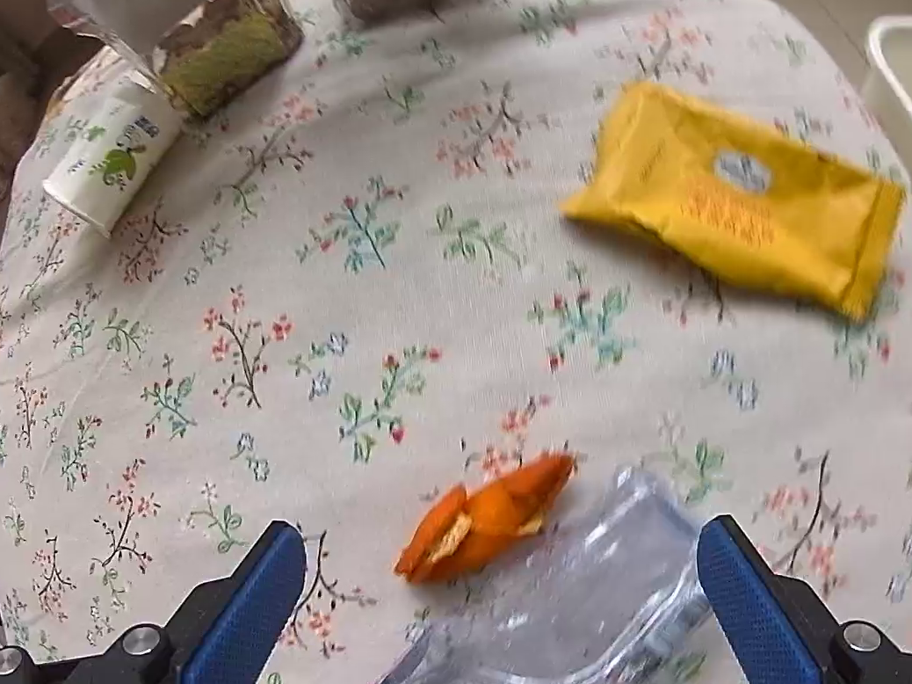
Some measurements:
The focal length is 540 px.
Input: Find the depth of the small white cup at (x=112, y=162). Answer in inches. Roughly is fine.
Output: 9 in
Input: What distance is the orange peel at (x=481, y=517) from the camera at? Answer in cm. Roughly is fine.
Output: 18 cm
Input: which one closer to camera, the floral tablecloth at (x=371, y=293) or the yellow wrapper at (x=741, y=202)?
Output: the yellow wrapper
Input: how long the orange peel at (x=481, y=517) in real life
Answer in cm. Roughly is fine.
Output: 7 cm
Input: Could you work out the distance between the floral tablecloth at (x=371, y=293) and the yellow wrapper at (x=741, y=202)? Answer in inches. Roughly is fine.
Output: 6 in
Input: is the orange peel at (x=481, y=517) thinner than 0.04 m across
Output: yes
